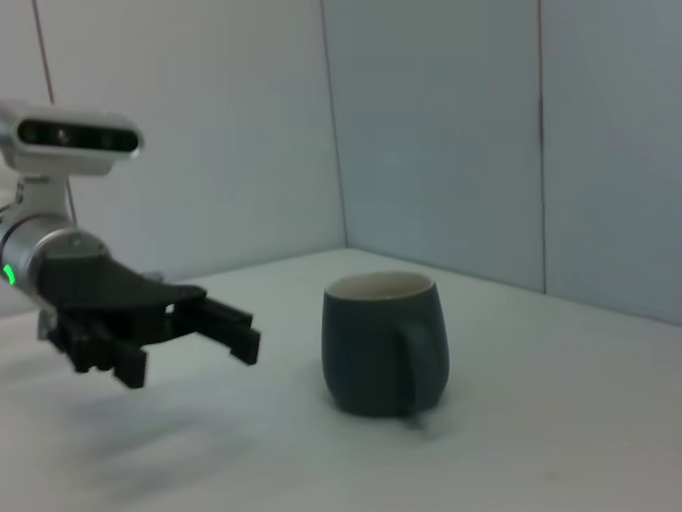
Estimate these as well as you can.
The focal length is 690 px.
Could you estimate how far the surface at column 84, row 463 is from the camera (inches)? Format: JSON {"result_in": 18.1}
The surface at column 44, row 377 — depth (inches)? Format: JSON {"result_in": 24.4}
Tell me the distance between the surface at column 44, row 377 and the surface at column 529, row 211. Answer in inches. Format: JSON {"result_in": 19.6}
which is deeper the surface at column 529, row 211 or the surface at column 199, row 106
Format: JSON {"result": "surface at column 199, row 106"}
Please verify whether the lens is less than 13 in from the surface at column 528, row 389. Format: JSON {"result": false}
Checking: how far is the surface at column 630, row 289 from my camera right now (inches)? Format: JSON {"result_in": 25.6}
